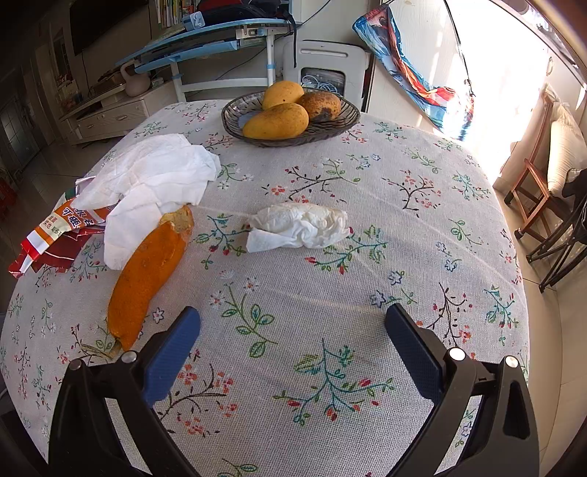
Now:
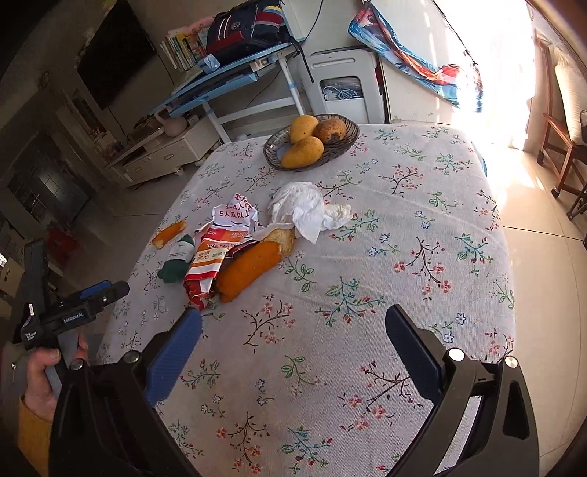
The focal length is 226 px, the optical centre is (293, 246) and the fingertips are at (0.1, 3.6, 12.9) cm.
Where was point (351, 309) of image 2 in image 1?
[338, 399]
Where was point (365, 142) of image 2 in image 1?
[363, 132]
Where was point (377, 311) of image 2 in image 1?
[380, 402]
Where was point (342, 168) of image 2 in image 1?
[331, 155]
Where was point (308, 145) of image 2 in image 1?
[290, 111]
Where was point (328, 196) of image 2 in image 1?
[307, 191]
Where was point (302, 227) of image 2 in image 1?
[264, 237]
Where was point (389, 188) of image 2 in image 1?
[399, 200]
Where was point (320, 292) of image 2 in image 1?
[284, 362]
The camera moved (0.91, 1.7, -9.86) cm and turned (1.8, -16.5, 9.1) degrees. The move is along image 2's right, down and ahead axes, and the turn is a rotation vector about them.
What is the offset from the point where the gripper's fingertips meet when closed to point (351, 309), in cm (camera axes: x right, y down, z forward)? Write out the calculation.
Same point in image 1: (338, 399)
Lens distortion: too large to triangulate
Depth by eye ~ 17.1 cm
Right of the camera ~ 4.6 cm
Down from the camera ~ 5.0 cm
Offset = (right, down, depth) - fingertips = (4.6, 5.0, 17.1) - (0.1, 3.6, 12.9) = (4.5, 1.4, 4.2) cm
Between the fingers? no
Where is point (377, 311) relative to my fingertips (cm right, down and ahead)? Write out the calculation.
Same point in image 1: (380, 402)
Lens distortion: too large to triangulate
Depth by eye ~ 16.2 cm
Right of the camera ~ 6.5 cm
Down from the camera ~ 5.0 cm
Offset = (right, down, depth) - fingertips = (6.5, 5.0, 16.2) - (0.1, 3.6, 12.9) = (6.4, 1.4, 3.3) cm
Between the fingers? no
